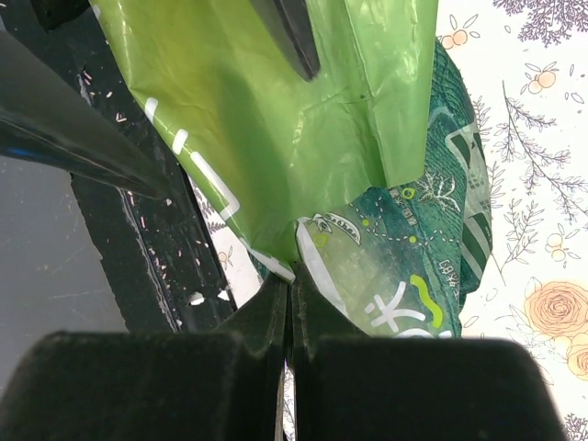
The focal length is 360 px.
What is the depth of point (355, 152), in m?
0.146
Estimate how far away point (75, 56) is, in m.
0.329
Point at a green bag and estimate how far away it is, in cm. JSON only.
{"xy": [280, 149], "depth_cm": 13.7}
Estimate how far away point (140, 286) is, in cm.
34.2
